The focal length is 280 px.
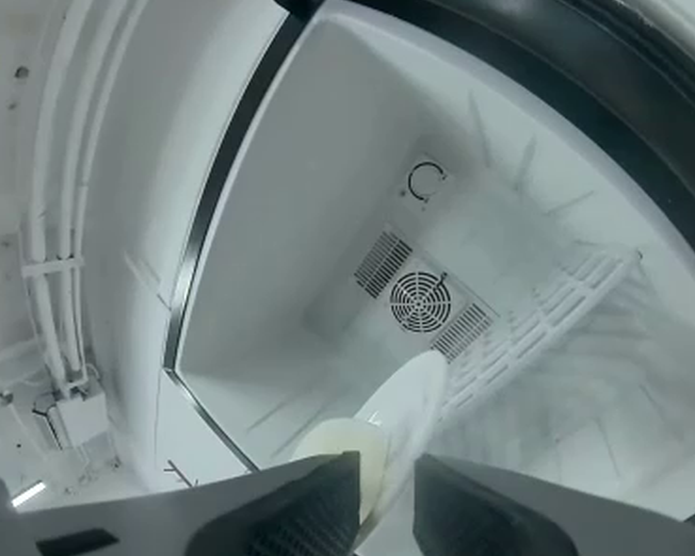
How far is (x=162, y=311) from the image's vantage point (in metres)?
1.618

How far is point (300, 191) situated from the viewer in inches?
10.09

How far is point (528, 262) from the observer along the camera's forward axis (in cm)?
28.4

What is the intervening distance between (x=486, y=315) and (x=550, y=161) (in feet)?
0.755

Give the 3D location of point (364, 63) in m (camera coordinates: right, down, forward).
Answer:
(0.008, -0.153, 0.181)

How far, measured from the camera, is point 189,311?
25.8cm

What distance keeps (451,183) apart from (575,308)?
8.56 inches

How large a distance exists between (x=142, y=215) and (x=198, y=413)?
1778 mm

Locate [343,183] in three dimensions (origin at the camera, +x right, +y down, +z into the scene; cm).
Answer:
(-0.5, -9.8, 29.5)

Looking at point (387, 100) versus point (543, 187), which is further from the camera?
point (387, 100)

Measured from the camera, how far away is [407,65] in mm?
152

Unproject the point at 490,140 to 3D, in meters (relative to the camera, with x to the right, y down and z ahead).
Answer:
(0.096, -0.099, 0.177)

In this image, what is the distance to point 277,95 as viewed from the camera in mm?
175

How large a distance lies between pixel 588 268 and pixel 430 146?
0.222 m

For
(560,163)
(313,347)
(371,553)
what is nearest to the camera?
(560,163)

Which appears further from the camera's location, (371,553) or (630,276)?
(371,553)

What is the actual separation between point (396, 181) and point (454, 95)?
0.198 metres

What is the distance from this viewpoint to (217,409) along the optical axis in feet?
0.948

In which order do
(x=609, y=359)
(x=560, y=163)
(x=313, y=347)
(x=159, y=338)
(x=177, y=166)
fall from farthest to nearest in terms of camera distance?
(x=159, y=338) → (x=177, y=166) → (x=313, y=347) → (x=609, y=359) → (x=560, y=163)

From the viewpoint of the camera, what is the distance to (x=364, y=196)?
0.348 meters

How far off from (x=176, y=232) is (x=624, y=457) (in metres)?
1.759

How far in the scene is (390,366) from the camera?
0.396 meters
